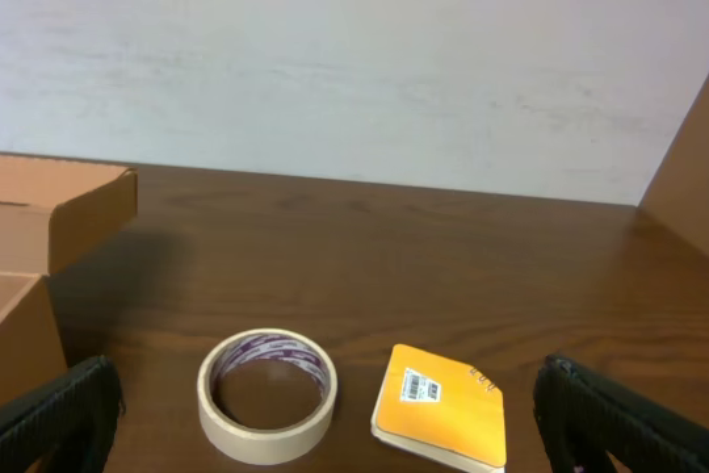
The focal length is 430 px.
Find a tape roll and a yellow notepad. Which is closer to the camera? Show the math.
Tape roll: pixel (254, 446), depth ≈ 24.1 cm
Yellow notepad: pixel (437, 415), depth ≈ 27.3 cm
Depths: 24.1 < 27.3
Answer: tape roll
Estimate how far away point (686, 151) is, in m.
0.595
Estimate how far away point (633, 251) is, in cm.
53.5
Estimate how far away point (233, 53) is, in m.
0.536
